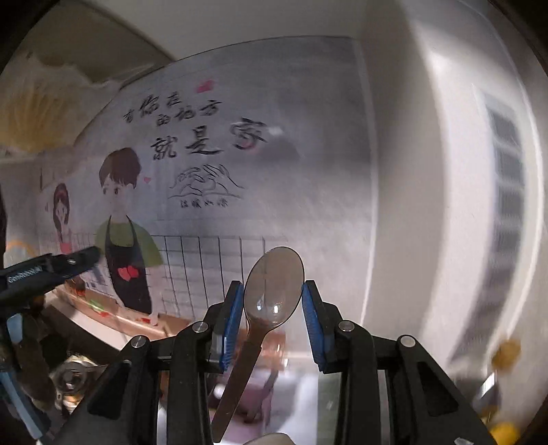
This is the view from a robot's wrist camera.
I'd like the distance from the camera to the translucent brown spoon seen at column 273, row 288. Report lengths in cm. Answer in JSON. Answer: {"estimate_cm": 13.3}
Estimate the real-world distance between the translucent brown spoon seen at column 273, row 288 and the spot at pixel column 422, row 277. Report lengths in cm. Answer in JSON. Answer: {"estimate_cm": 14.5}
Tell me the distance between the camera and the spot at pixel column 428, row 141. Report lengths in cm. Answer in JSON. Answer: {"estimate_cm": 13.9}
Which is closer: the spot at pixel column 422, row 277, the spot at pixel column 159, row 229? Answer in JSON. Answer: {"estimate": "spot at pixel column 422, row 277"}
How much greater is the camera distance to the spot at pixel column 116, row 320 than to the spot at pixel column 229, row 240, in cm? Answer in JSON. Answer: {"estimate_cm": 10.7}
Give the depth of the spot at pixel column 102, row 300 relative to the camera. Report lengths in cm. Answer in JSON. Answer: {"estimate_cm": 47.8}
What's the z-distance of the spot at pixel column 403, row 256 from the camera, in cm? Answer in JSON. Answer: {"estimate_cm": 21.0}
